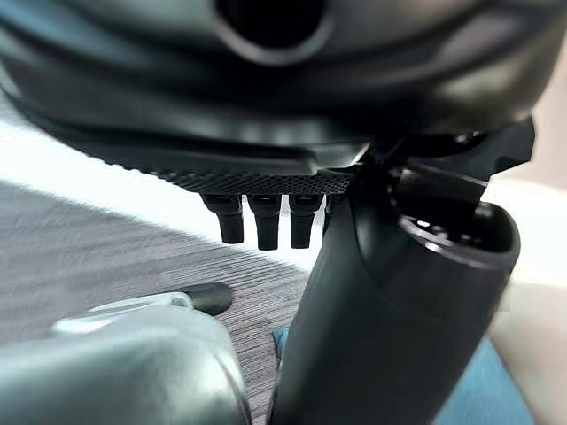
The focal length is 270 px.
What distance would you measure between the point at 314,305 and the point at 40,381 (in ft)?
0.369

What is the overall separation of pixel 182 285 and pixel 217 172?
542mm

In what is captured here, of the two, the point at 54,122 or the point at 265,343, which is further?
the point at 265,343

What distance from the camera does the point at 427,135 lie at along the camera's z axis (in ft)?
0.203

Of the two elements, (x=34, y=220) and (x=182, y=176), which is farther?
(x=34, y=220)

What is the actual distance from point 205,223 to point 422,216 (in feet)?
1.807

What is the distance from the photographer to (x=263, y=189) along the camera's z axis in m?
0.094

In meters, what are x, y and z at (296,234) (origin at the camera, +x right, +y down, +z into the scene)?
(0.000, 0.007, 0.158)

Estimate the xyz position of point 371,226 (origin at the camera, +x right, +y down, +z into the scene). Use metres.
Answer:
(0.019, 0.001, 0.067)

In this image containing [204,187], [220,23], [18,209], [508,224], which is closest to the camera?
[220,23]

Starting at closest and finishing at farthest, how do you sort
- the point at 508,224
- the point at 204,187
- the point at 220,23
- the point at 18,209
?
1. the point at 220,23
2. the point at 508,224
3. the point at 204,187
4. the point at 18,209

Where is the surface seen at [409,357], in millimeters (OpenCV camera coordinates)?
(28, 33, 67)

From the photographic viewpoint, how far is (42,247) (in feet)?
1.618

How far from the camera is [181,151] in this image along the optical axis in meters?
0.060

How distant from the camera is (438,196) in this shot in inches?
2.56

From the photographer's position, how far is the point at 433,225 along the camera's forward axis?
6.7 centimetres

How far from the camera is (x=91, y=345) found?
0.119 meters

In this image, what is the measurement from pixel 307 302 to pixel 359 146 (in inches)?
2.21

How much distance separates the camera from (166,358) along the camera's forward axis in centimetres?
12.0

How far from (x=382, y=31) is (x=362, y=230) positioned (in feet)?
0.138

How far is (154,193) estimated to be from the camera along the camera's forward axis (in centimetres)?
55.3

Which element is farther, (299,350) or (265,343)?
(265,343)

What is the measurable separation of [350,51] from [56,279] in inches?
25.62
